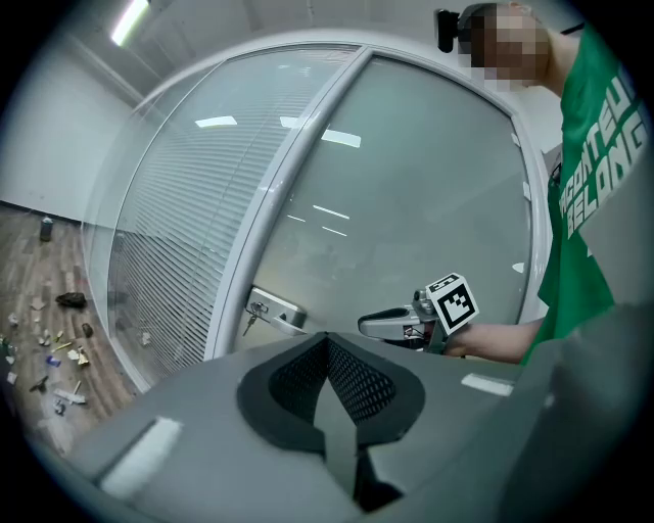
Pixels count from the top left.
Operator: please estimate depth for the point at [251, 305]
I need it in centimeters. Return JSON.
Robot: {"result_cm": 36.8}
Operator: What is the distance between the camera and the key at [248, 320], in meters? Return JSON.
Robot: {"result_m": 0.373}
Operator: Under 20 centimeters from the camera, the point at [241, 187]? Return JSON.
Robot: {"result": false}
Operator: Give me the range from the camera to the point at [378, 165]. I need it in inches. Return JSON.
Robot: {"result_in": 14.9}
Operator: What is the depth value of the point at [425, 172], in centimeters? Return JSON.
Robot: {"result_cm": 36.3}
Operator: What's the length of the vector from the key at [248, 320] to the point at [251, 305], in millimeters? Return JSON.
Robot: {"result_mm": 46}
